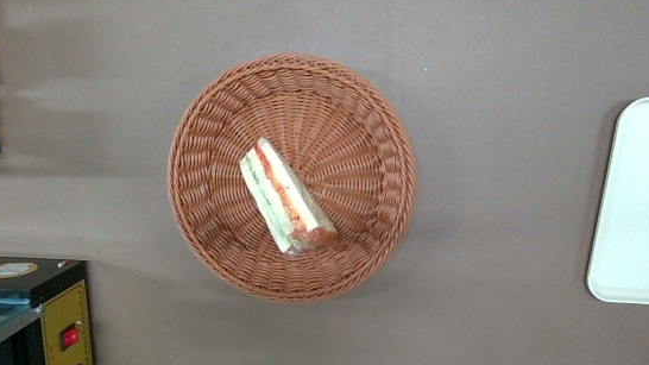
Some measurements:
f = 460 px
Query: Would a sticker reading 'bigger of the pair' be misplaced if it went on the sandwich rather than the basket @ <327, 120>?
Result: Yes
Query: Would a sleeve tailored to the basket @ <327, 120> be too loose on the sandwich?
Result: Yes
